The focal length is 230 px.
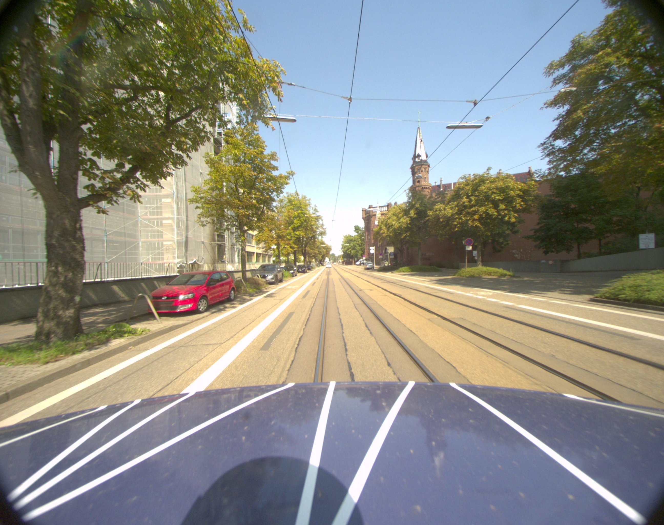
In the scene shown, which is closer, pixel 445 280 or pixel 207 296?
pixel 207 296

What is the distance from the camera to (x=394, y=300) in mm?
9554

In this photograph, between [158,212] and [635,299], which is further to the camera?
[158,212]

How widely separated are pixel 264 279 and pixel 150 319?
438 inches

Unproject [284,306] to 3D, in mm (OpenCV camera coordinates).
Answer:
(-1879, 1613, 9077)

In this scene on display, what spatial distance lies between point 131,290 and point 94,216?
24.4ft

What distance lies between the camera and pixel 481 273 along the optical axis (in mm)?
18019

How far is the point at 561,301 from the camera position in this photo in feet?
27.3

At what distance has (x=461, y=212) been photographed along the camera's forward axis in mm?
18437

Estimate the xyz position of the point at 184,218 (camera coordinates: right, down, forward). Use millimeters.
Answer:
(-13821, -4322, 21580)

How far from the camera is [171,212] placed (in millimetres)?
21950

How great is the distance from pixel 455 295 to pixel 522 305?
273cm

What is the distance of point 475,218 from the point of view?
1667 centimetres

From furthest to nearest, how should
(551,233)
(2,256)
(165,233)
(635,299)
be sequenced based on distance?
1. (551,233)
2. (165,233)
3. (2,256)
4. (635,299)

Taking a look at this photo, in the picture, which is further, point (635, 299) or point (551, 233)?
point (551, 233)

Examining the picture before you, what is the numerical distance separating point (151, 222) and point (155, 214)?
79 cm

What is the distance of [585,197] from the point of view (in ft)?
74.1

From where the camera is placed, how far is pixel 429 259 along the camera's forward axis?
4103cm

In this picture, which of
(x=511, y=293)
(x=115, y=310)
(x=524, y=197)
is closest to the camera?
(x=115, y=310)

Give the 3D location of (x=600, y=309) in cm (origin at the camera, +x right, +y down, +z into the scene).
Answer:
(810, 135, 707)

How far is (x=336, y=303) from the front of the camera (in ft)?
30.7

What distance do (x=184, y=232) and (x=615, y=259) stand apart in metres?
38.6

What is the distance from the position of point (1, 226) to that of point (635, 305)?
85.5 feet
